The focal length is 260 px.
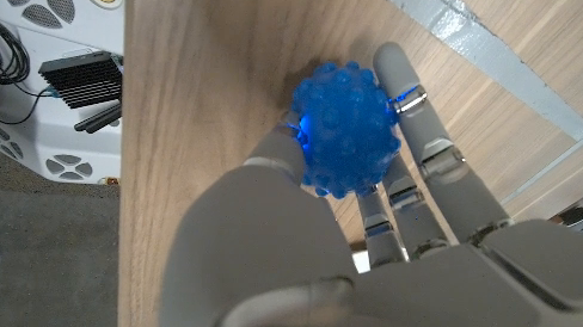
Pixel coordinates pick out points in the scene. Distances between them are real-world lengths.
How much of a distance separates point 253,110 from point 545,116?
278mm

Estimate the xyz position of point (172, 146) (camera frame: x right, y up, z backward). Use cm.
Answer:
(-6.8, 0.8, -16.3)

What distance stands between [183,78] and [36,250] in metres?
1.369

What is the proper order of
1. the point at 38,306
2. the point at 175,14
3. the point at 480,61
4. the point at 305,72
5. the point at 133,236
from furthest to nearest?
the point at 38,306
the point at 133,236
the point at 480,61
the point at 305,72
the point at 175,14

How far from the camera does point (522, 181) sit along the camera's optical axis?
0.329 m

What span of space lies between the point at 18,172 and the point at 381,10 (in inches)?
59.89

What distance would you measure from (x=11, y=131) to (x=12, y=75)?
0.155 metres

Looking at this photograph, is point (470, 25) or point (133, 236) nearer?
point (470, 25)

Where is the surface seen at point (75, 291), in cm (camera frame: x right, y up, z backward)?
(-80.8, -45.1, -104.0)

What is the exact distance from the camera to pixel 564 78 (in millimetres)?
209

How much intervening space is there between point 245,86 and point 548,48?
0.216 m

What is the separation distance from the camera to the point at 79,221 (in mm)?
1231

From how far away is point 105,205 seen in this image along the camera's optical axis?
1324 mm

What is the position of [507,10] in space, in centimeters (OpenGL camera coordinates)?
(12.8, 8.3, -15.6)

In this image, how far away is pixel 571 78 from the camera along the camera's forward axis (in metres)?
0.212

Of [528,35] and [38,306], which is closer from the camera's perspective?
[528,35]

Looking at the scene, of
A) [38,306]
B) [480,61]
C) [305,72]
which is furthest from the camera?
[38,306]

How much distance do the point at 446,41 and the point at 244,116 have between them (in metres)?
0.127

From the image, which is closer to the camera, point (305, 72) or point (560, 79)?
point (305, 72)

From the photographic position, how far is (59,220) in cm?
120.3

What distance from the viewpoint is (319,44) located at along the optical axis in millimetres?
144

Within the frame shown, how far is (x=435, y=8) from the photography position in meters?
0.145

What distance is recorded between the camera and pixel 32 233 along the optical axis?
1130 millimetres
